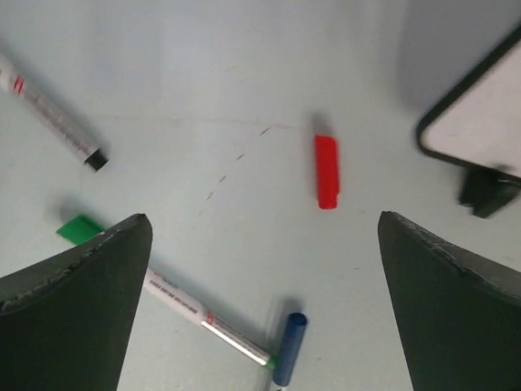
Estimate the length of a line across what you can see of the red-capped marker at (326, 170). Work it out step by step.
True size ~ 4.2 cm
Endpoints: (325, 136), (329, 209)
Size in the image = sqrt((329 - 325)**2 + (209 - 136)**2) = 73 px
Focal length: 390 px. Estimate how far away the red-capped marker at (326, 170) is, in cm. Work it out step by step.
Depth = focal length * true size / size in the image = 390 * 4.2 / 73 = 22.4 cm
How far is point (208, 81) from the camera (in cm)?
20.3
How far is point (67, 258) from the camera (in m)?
0.097
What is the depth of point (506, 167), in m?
0.223
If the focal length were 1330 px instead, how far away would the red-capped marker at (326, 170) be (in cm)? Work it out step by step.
Depth = focal length * true size / size in the image = 1330 * 4.2 / 73 = 76.5 cm
